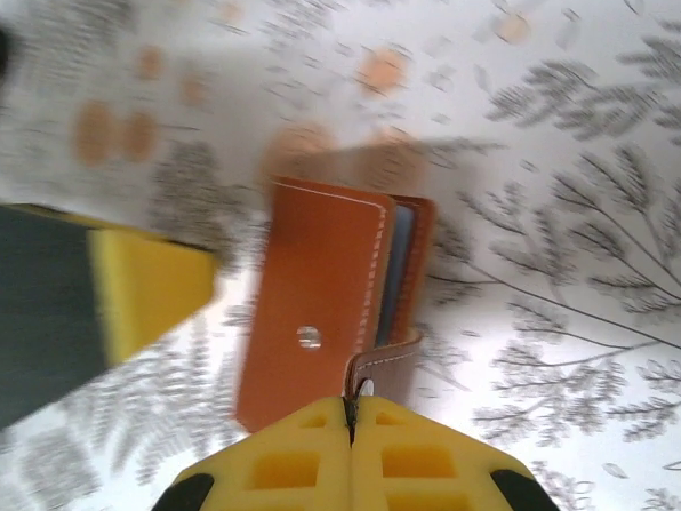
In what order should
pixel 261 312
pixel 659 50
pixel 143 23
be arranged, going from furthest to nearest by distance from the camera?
pixel 143 23
pixel 261 312
pixel 659 50

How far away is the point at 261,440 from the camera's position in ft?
0.24

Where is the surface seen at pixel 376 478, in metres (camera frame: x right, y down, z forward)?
(0.005, 0.031, 0.061)

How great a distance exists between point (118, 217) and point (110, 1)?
0.413 ft

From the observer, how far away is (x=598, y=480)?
0.14 m

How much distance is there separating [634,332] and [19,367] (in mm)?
167

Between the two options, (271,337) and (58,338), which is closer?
(58,338)

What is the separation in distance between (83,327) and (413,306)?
0.10 meters

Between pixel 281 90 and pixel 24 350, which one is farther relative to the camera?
pixel 281 90

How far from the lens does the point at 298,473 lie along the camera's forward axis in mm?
72

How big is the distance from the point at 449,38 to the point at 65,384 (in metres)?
0.16

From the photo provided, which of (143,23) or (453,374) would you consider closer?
(453,374)

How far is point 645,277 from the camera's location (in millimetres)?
132

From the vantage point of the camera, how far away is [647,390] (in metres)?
0.13

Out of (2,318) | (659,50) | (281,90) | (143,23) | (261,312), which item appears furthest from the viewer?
(143,23)

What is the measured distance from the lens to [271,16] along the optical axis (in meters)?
0.20

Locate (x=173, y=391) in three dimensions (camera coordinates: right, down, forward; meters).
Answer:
(-0.084, 0.068, 0.225)

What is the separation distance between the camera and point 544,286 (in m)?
0.14

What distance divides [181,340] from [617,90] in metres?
0.21

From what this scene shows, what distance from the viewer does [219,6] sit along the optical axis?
214mm

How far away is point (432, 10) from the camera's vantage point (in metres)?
0.16

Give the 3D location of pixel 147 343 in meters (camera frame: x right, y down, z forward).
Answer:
(-0.051, 0.023, 0.119)

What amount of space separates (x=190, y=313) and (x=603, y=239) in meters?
0.13
